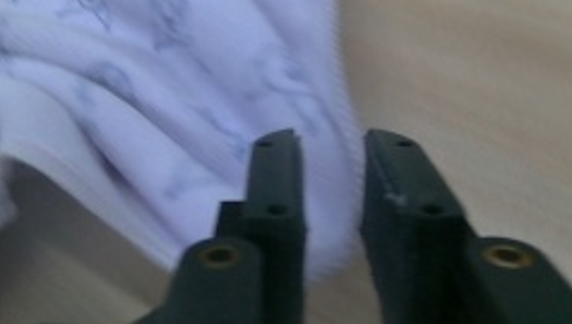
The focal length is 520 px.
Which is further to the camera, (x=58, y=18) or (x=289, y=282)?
(x=58, y=18)

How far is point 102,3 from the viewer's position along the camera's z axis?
0.181 metres

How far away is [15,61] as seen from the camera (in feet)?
0.572

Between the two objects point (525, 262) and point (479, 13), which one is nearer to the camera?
point (525, 262)

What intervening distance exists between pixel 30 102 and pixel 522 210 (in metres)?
0.143

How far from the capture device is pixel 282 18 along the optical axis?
0.523 ft

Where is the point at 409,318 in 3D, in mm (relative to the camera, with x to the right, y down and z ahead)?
(18, 22, 76)

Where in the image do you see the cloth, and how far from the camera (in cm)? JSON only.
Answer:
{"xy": [75, 10], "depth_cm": 18.4}

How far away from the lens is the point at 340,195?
0.120 meters

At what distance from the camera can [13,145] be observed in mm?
143

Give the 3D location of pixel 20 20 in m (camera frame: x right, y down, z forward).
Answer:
(-0.093, -0.050, 0.180)

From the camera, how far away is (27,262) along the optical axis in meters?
0.168

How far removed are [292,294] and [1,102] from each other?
0.125 metres

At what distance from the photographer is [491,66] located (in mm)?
157

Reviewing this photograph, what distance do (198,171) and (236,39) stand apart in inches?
1.63

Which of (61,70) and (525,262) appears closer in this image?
(525,262)

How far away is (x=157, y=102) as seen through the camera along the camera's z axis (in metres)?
0.159

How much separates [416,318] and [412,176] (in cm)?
2.2
